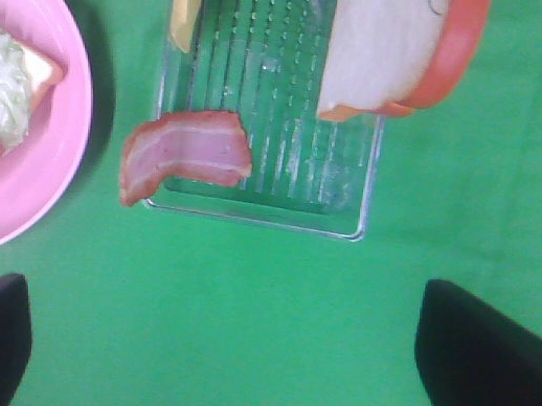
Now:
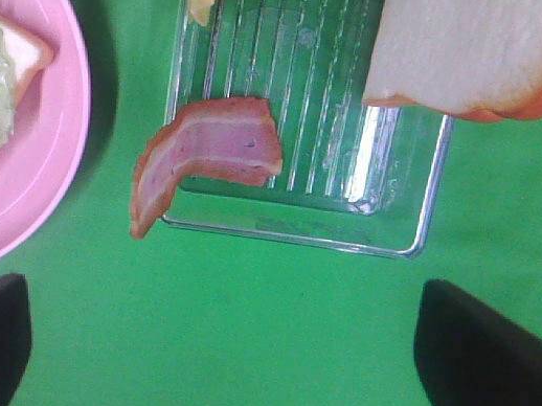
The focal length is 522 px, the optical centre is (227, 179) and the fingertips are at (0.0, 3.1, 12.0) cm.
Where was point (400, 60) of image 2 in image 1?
[340, 77]
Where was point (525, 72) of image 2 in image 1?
[413, 68]
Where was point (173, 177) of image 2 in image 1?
[158, 171]
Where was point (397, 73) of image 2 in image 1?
[338, 88]
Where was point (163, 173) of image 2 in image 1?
[149, 162]
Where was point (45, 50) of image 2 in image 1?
[57, 69]
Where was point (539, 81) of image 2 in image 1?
[420, 73]
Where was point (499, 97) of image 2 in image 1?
[398, 90]
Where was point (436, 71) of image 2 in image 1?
[362, 81]
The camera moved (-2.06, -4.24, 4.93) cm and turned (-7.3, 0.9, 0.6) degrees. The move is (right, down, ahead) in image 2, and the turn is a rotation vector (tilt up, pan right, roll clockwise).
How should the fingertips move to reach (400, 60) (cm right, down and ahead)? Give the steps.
Match in image 1: (340, 77)
Lens distortion: small
Without the rotation = (340, 77) rotated by (7.3, -0.9, -0.6) degrees = (334, 5)
Disparity in x = 334 - 400 = -66 px
Pixels from centre = 334 - 227 = 107 px
Depth = (focal length * move right - pixels from centre * move ahead) / disparity = (522 * (-2.06) - 107 * 4.93) / (-66) = (-1075.32 - 527.51) / (-66) = -1602.83 / (-66) = 24.3 cm
Right of the camera = (x - centre x) * depth / focal length = (400 - 227) * 24.3 / 522 = 8.1 cm
Down from the camera = (y - centre y) * depth / focal length = (60 - 179) * 24.3 / 522 = -5.5 cm
Offset = (right, down, depth) - fingertips = (8.1, -5.5, 24.3) - (0.0, 3.1, 12.0) = (8.1, -8.6, 12.3) cm
Would closing now pinch that exact spot? no
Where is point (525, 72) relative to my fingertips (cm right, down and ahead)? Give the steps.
Match in image 1: (413, 68)
Lens distortion: small
Without the rotation = (413, 68) rotated by (7.3, -0.9, -0.6) degrees = (409, -5)
Disparity in x = 409 - 525 = -116 px
Pixels from centre = 409 - 227 = 182 px
Depth = (focal length * move right - pixels from centre * move ahead) / disparity = (522 * (-2.06) - 182 * 4.93) / (-116) = (-1075.32 - 897.26) / (-116) = -1972.58 / (-116) = 17.0 cm
Right of the camera ~ 9.5 cm
Down from the camera ~ -3.5 cm
Offset = (right, down, depth) - fingertips = (9.5, -3.5, 17.0) - (0.0, 3.1, 12.0) = (9.5, -6.6, 5.0) cm
Would closing now pinch that exact spot? no
